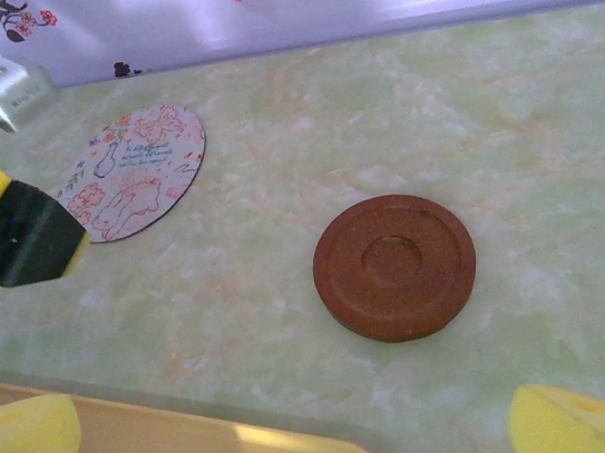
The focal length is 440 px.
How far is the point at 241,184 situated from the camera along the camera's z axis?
1.283 ft

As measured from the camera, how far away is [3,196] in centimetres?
24.5

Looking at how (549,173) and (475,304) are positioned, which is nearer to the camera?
(475,304)

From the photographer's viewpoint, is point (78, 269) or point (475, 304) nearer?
point (475, 304)

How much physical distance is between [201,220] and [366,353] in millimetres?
186

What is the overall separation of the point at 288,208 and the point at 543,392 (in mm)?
286

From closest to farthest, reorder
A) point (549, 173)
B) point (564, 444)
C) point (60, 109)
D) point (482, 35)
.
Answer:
1. point (564, 444)
2. point (549, 173)
3. point (482, 35)
4. point (60, 109)

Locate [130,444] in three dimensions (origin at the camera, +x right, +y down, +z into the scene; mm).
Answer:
(-115, 147, 280)

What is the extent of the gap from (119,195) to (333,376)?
28.6 centimetres

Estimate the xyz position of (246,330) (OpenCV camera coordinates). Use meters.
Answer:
(-0.040, 0.075, 0.309)

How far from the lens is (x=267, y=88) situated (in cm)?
45.9

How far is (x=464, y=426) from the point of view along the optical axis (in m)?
0.241

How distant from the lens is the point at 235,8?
1.605 feet

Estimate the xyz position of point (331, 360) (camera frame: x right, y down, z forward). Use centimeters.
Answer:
(1.9, 8.7, 28.2)

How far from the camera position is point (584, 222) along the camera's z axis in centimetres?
28.8

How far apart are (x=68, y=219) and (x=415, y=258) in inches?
8.92

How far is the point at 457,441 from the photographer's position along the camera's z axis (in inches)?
9.36

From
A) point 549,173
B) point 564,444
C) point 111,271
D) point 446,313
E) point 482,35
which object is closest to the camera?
point 564,444

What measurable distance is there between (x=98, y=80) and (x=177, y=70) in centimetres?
15.7

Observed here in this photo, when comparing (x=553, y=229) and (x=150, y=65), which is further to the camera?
(x=150, y=65)

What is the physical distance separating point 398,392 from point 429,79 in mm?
279

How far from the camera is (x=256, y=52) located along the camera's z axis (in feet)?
1.732

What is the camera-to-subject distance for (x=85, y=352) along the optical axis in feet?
1.101
